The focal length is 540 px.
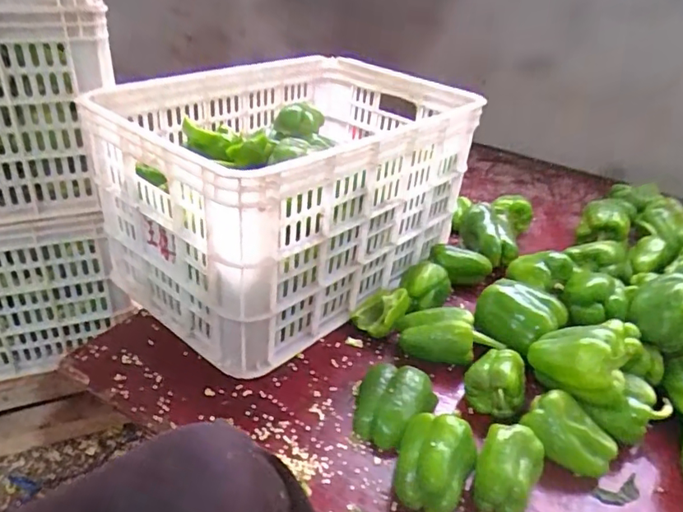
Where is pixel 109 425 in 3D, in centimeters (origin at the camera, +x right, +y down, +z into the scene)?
(-43.3, 31.7, 100.3)

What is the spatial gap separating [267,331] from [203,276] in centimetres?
10.2

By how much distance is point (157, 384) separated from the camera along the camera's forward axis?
0.673 meters

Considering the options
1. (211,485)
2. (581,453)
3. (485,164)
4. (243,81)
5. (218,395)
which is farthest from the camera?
(485,164)

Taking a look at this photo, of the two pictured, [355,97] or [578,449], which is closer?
[578,449]

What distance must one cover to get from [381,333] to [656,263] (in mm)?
483

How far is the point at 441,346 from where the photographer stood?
2.368 ft

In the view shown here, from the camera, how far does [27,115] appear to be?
2.380 feet

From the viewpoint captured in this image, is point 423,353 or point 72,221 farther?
point 72,221

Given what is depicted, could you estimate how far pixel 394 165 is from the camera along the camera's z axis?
0.720 metres

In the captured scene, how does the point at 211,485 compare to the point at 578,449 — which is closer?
the point at 211,485

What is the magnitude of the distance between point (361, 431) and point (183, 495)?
11.55 inches

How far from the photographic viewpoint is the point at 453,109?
0.846m

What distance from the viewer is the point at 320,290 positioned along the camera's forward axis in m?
0.720

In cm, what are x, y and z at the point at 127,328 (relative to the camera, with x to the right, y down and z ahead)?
(-29.7, 10.0, 74.8)

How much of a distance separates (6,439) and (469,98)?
98.2 centimetres

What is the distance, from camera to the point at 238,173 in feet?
1.775

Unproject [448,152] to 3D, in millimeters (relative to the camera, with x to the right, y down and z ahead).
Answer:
(160, -154, 805)

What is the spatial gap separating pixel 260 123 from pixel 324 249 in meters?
0.399

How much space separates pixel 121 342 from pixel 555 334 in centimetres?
56.7

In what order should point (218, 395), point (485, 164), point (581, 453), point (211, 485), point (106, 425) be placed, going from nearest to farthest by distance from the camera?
1. point (211, 485)
2. point (581, 453)
3. point (218, 395)
4. point (106, 425)
5. point (485, 164)

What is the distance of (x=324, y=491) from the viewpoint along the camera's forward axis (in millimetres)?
567

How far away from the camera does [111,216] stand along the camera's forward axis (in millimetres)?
770
